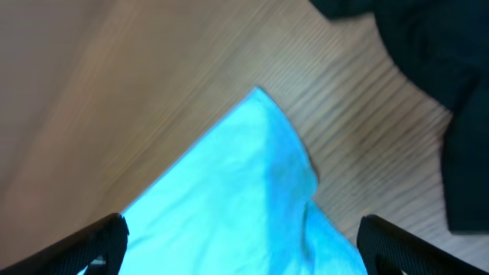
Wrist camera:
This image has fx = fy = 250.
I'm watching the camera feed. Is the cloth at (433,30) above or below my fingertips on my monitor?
In the photo, the cloth at (433,30) is above the fingertips.
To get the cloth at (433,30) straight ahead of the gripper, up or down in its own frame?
It's up.
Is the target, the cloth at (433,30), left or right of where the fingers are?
Right!
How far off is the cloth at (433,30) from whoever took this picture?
It's about 19.8 cm away.
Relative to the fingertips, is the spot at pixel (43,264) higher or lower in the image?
The spot at pixel (43,264) is lower in the image.
